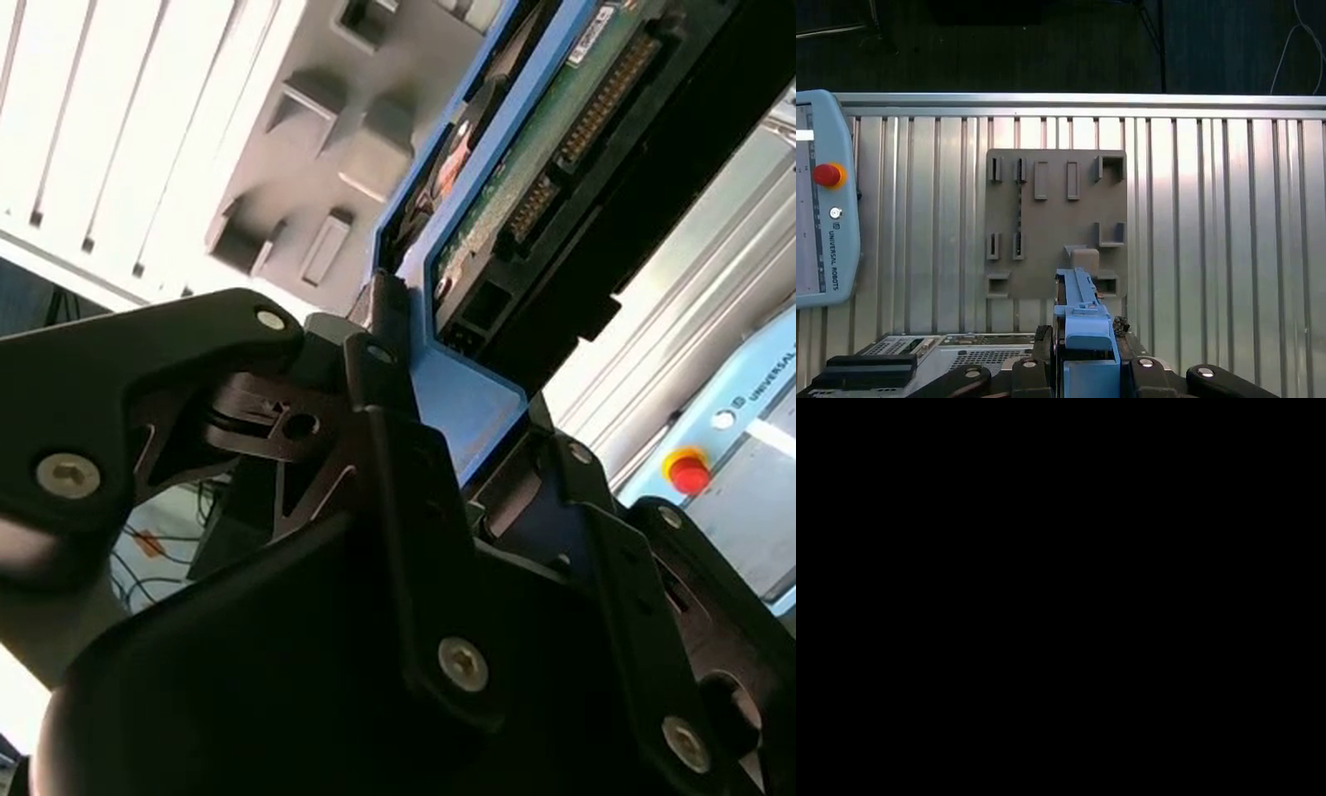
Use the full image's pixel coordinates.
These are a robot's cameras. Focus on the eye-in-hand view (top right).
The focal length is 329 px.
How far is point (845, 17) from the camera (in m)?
1.30
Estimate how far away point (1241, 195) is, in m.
0.49
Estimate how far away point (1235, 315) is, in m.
0.49
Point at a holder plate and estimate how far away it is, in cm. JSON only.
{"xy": [1052, 224], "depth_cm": 47.3}
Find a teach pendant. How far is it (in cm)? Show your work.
Pixel: (820, 198)
Edge pixels: (828, 92), (828, 305)
Apparent size = 305 - 92 = 213 px
Actual size ≈ 28.8 cm
Depth = focal length × actual size / apparent size = 329 × 28.8 / 213 = 44.5 cm
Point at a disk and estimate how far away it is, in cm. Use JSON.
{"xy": [1085, 328], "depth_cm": 12.7}
